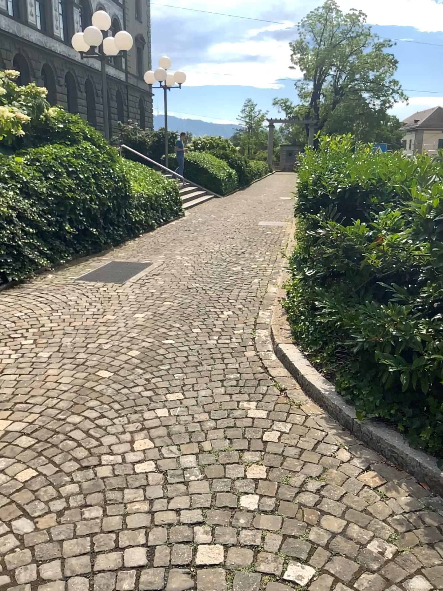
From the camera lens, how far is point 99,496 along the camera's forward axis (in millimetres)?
2162

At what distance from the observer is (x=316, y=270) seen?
3.81m

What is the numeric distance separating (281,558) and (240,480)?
19.3 inches

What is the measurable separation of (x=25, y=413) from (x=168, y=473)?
3.49 ft

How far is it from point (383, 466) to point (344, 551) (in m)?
0.62

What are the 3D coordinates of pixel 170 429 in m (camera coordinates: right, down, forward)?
(-0.28, 0.79, 2.75)

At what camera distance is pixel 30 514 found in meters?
2.03

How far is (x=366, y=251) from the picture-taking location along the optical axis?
9.99 ft

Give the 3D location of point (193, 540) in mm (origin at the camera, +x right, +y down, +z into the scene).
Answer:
(-103, 969, 1896)

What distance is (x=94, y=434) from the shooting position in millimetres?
2684

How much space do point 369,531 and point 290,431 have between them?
0.80 m

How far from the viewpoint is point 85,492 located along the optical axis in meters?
2.19

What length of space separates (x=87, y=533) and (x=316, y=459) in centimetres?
112

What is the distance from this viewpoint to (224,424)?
2.80m

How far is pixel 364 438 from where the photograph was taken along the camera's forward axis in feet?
8.49

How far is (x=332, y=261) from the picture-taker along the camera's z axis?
363 centimetres

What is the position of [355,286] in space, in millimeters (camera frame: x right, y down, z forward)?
(901, -18, 3285)
